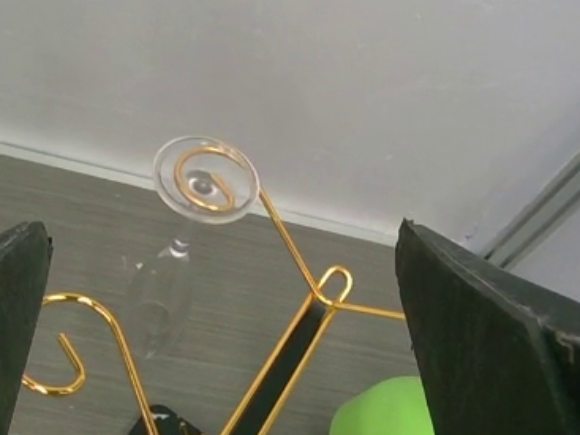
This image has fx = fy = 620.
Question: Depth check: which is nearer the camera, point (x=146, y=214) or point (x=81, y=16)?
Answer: point (x=81, y=16)

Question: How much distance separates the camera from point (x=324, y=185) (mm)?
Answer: 760 mm

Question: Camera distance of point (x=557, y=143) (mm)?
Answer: 689 mm

